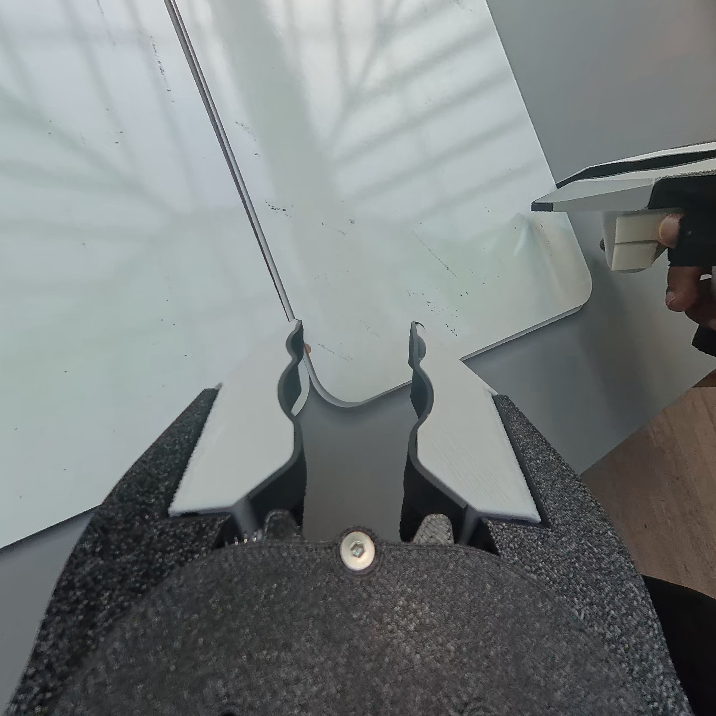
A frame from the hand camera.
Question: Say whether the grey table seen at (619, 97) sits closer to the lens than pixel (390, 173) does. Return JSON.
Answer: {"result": false}

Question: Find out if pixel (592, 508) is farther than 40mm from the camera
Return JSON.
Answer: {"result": true}

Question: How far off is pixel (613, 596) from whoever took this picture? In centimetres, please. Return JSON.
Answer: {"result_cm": 5.0}

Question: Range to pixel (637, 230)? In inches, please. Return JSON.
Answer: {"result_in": 7.2}

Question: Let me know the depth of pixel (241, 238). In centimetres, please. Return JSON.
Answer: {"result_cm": 15.2}

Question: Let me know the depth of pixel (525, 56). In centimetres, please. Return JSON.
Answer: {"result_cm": 25.0}

